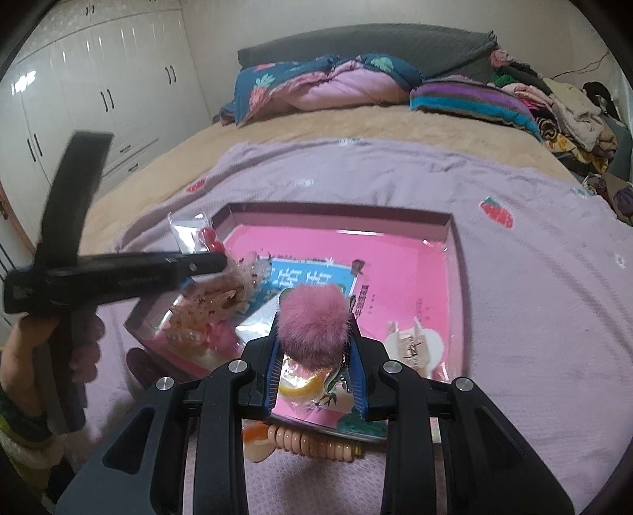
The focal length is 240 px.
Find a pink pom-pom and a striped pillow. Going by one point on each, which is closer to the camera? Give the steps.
Pink pom-pom: at (313, 328), depth ≈ 9.2 cm
Striped pillow: at (453, 95), depth ≈ 70.5 cm
Compare the depths: 9.2 < 70.5
Answer: pink pom-pom
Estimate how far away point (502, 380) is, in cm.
13.0
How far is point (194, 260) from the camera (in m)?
0.16
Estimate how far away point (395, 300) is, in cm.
21.2
